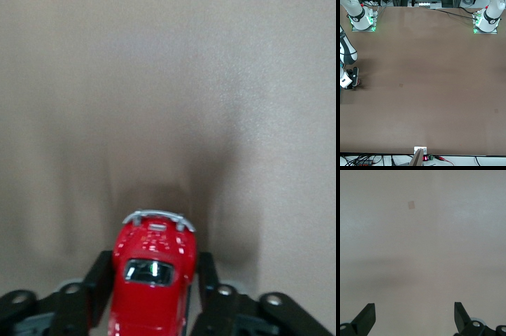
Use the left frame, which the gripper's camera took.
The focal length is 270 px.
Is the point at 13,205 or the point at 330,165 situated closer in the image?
the point at 330,165

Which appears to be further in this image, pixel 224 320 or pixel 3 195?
pixel 3 195

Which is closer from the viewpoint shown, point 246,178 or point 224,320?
point 224,320

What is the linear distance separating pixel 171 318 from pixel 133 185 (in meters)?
0.071

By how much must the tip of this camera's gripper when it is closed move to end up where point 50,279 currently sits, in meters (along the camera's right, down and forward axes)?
(-0.068, 0.009, 0.007)

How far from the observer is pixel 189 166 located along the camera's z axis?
152 millimetres

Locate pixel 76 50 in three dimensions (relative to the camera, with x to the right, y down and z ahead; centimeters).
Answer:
(-5.0, -6.5, 14.9)

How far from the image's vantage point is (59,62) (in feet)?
0.496

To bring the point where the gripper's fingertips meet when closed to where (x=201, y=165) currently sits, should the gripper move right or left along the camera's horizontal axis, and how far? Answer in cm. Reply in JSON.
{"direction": "right", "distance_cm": 2.4}

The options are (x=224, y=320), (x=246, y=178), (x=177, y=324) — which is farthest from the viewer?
(x=246, y=178)

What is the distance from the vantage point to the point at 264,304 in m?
0.103

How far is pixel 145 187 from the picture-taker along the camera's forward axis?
15.6 cm

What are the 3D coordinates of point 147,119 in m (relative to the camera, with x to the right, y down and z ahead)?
(-0.011, -0.027, 0.150)

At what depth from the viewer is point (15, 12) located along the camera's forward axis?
0.150 metres

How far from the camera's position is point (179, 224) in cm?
14.1

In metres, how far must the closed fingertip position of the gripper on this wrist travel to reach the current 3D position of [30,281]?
0.083

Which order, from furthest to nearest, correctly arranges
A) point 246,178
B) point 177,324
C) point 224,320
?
1. point 246,178
2. point 177,324
3. point 224,320

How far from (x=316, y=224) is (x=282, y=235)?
0.76 inches

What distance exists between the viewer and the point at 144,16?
0.143m

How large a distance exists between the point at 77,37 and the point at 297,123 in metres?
0.127

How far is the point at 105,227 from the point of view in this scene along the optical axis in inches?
6.37

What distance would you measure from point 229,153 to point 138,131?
0.170ft

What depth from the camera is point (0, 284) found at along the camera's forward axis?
0.175 meters

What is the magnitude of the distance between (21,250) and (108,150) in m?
0.085

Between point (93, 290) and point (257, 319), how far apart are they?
0.071 meters

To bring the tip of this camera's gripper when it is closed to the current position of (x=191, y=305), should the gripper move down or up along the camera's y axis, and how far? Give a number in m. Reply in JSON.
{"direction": "down", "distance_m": 0.023}

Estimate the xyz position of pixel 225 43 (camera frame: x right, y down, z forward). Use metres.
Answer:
(0.030, -0.065, 0.140)
